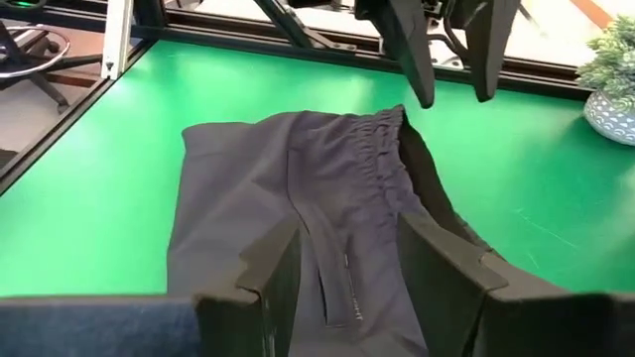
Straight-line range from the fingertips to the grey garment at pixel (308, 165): 18 centimeters.
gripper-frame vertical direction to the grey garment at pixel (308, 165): Down.
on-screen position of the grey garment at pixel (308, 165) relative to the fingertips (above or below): Above.
